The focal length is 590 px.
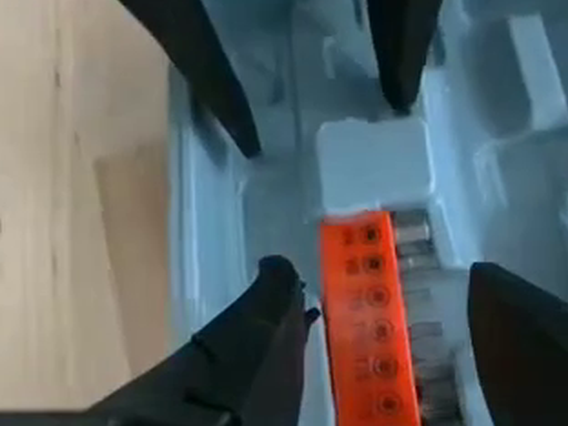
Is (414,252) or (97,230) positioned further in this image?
(97,230)

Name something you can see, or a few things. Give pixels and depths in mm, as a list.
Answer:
- orange bit holder (368, 323): 123 mm

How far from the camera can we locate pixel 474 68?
0.515 ft

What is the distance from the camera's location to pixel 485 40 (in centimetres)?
15.9

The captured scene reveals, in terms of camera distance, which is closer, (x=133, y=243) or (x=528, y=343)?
(x=528, y=343)

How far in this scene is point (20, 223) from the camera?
0.17m

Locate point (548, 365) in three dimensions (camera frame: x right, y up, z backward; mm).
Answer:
(34, -19, -73)

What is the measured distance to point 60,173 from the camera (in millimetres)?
177

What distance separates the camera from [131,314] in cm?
15.8

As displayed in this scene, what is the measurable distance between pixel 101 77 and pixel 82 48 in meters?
0.01

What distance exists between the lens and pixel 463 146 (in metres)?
0.15

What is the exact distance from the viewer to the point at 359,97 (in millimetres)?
160

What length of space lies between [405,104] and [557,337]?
91 mm

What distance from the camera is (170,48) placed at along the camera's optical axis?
13.0 centimetres

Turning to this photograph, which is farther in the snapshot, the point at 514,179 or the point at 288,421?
the point at 514,179

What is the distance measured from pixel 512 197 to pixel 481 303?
57 millimetres

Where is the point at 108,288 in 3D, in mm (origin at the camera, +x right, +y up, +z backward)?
(-46, -20, -162)

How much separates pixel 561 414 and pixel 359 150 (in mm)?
84
